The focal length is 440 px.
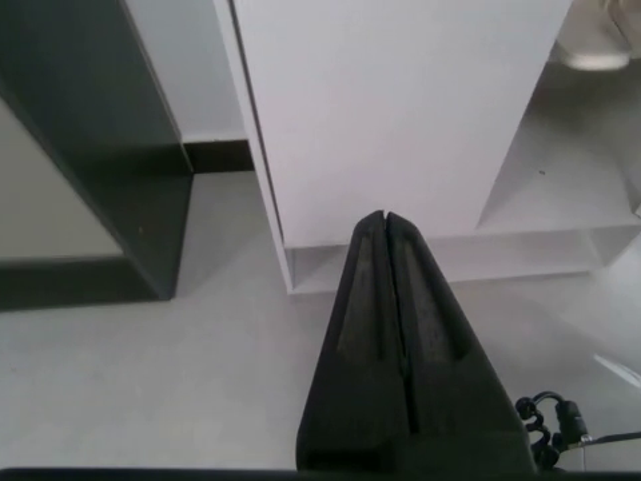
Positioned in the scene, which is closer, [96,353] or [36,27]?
[36,27]

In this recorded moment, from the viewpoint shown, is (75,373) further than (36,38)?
Yes

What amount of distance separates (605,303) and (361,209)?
448 millimetres

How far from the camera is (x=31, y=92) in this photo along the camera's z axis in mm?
387

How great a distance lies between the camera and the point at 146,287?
0.676m

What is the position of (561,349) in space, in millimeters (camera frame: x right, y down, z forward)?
(357, 161, 614)

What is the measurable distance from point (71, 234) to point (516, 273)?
61.2 centimetres

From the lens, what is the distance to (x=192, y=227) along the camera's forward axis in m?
0.764

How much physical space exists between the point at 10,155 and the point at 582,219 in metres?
0.653

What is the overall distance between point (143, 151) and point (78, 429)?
381 millimetres

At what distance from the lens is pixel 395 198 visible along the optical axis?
491mm

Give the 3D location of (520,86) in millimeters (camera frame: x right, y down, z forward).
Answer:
(176, -136, 371)

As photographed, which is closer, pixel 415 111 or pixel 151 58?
pixel 415 111

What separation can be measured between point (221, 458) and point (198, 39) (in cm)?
56.9

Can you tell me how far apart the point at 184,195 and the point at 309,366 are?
372 mm

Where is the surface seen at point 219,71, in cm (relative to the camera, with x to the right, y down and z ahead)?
(-15.1, -25.5, 67.1)

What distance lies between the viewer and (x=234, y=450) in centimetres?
56.5

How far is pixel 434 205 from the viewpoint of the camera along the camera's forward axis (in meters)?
0.504

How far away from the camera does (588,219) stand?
557 mm

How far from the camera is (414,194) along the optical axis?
486mm

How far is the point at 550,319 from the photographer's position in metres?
0.640
